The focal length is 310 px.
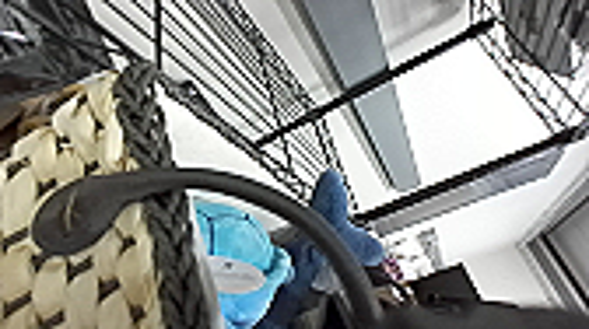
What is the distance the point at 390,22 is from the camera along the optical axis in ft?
2.390

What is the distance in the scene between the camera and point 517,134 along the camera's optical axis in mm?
1329

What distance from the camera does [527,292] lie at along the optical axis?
3561mm

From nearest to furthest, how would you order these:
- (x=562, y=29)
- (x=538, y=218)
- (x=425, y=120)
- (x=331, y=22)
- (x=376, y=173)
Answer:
(x=562, y=29) → (x=331, y=22) → (x=425, y=120) → (x=376, y=173) → (x=538, y=218)

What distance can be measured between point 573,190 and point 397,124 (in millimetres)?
2489

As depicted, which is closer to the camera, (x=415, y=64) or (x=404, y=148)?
(x=415, y=64)

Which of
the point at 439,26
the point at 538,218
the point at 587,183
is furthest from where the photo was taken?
the point at 538,218

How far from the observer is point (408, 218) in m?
2.091

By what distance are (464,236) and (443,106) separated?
2.317 meters

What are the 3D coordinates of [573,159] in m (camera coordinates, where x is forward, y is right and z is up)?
(1.882, 1.704, 0.084)

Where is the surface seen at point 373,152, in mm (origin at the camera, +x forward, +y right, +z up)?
(1160, 306, 77)

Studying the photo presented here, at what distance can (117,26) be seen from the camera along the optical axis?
0.590 metres

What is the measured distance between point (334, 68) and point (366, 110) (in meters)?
0.191

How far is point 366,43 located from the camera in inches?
27.97

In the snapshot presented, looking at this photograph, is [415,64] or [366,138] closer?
[415,64]

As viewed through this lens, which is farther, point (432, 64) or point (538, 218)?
point (538, 218)

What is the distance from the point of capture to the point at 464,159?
4.653 ft

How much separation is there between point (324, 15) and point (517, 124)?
1054mm

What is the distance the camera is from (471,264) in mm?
3775

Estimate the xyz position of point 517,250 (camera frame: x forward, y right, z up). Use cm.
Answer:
(383.3, 277.9, -94.7)

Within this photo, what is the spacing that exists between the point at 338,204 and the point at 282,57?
1.618 ft

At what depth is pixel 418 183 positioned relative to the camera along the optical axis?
1471mm

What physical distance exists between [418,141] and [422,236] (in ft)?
4.903
